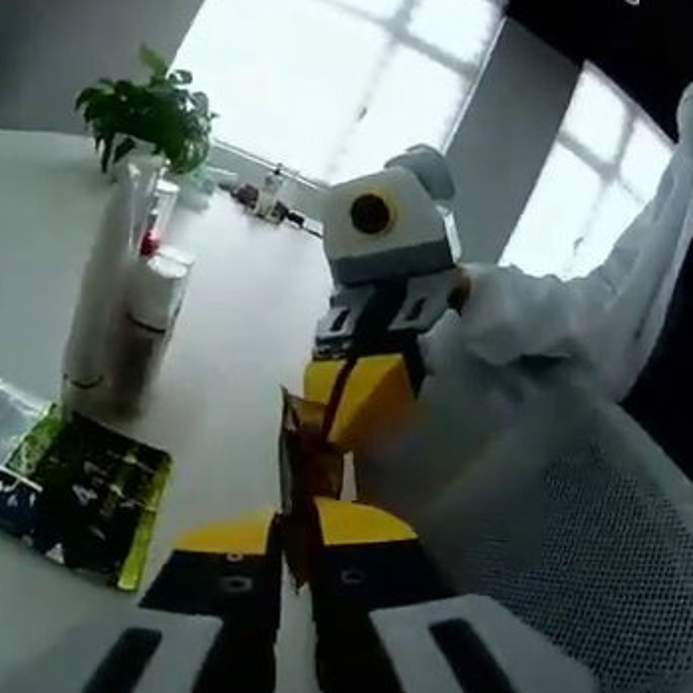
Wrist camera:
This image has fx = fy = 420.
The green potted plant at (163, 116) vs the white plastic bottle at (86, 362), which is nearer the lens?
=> the white plastic bottle
